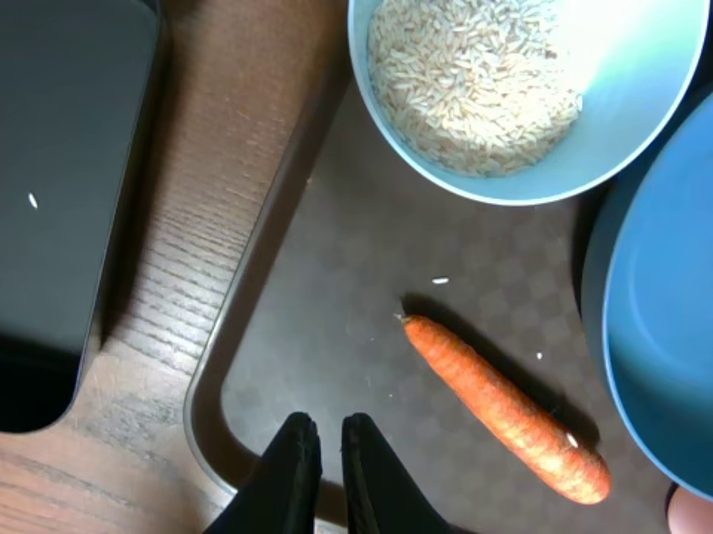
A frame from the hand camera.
Q: What's the depth of the surface at column 401, row 64 in this frame? (in cm) A rough figure will do. Say it as you would aloud.
A: nineteen centimetres
Q: Depth to the surface at column 487, row 324, please. (in cm) A rough figure will do. Say it as you would aloud.
A: twenty-three centimetres
Q: How far would I have to move to get from the surface at column 534, row 430 to the surface at column 673, row 273 in a straight line? (in cm) A rough figure will do. Say it as you would aloud.
A: ten centimetres
